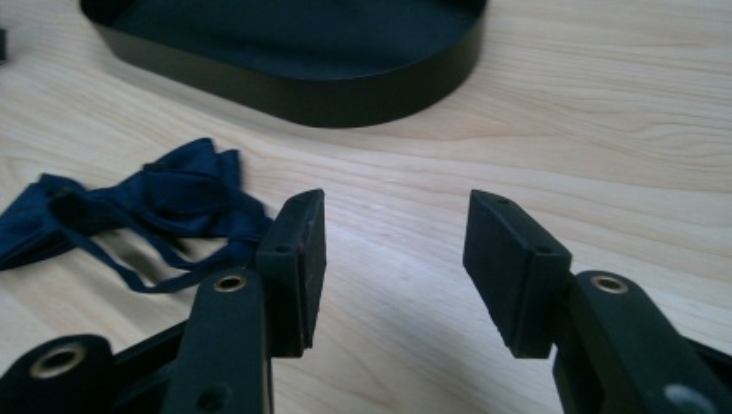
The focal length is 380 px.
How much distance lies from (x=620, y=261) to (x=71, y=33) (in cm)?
40.1

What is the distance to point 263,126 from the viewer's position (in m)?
0.202

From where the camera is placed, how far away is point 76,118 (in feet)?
0.755

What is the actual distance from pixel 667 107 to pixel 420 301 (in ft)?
0.497

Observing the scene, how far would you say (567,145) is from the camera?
0.554 feet

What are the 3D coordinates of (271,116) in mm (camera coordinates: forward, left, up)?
(206, 51, 50)

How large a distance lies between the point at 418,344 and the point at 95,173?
187 mm

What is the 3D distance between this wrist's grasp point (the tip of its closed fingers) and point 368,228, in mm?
45

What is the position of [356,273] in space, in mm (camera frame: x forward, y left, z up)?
(145, 3, -26)

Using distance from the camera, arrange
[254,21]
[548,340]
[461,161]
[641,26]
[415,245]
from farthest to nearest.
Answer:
[254,21] → [641,26] → [461,161] → [415,245] → [548,340]

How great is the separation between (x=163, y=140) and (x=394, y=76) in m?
0.132

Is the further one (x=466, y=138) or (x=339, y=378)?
(x=466, y=138)

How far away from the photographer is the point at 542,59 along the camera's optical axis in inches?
8.10

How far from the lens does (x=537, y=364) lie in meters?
0.119

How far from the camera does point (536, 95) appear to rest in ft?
0.623

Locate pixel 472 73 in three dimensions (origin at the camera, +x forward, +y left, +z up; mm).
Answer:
(206, -59, 73)

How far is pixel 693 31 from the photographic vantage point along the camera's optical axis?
8.02 inches

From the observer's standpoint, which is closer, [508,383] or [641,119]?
[508,383]

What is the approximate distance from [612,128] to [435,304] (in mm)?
120

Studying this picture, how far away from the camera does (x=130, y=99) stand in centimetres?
23.4

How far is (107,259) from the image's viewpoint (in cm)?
15.2

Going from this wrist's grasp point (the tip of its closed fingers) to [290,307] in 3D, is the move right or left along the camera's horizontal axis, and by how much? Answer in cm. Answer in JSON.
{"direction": "left", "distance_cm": 2.3}

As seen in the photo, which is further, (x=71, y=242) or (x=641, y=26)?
(x=641, y=26)

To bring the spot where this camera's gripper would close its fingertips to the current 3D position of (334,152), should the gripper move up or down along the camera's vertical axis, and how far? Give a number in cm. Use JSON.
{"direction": "up", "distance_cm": 3.3}

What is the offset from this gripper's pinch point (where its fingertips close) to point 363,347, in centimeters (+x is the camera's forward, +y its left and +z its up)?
(1.6, 0.9, -4.2)

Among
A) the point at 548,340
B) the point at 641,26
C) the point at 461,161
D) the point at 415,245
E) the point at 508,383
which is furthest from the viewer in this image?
the point at 641,26

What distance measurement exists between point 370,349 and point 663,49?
0.218m
